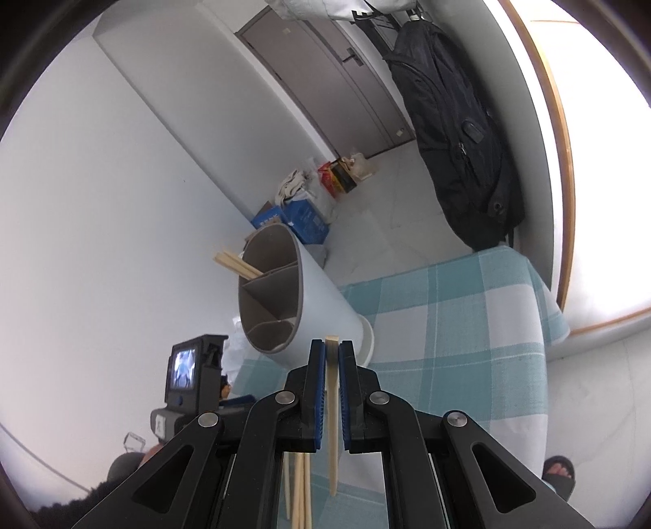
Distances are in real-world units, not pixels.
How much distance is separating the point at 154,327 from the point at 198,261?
405 mm

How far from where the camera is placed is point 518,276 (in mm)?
240

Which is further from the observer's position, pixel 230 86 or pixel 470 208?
pixel 230 86

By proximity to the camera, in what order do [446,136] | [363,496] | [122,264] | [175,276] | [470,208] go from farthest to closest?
[175,276] > [122,264] > [470,208] > [446,136] > [363,496]

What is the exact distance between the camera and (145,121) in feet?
2.905

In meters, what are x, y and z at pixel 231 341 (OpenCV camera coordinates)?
(-0.461, 0.265, 1.057)

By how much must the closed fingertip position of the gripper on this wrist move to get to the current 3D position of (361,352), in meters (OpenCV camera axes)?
(0.031, 0.044, 0.154)

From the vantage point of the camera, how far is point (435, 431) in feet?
0.204

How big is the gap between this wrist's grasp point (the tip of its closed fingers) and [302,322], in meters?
0.100

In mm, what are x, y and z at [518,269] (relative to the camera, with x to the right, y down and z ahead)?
(225, -16, 246)

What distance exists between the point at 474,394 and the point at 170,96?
195.4 centimetres

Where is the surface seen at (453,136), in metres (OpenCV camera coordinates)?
(0.184, -0.224, 0.305)

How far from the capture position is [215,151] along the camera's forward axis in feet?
4.338

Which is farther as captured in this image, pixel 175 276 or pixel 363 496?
pixel 175 276

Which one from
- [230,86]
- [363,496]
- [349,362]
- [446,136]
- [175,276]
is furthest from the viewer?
[230,86]

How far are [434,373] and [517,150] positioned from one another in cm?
34.0

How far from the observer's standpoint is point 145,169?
91.5 cm

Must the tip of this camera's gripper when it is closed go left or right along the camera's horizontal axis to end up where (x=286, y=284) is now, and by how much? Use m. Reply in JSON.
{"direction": "left", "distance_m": 0.050}

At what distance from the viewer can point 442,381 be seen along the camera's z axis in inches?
8.70

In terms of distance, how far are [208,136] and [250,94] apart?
2.576 ft

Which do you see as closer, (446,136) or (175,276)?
(446,136)

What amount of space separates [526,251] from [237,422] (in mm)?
603

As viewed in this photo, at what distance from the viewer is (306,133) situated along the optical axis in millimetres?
2221

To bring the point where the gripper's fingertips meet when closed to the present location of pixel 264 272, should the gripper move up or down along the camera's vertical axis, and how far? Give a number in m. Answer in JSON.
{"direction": "up", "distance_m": 0.049}

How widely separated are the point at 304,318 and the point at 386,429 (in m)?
0.167

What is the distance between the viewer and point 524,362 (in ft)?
0.578

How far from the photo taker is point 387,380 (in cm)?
26.0
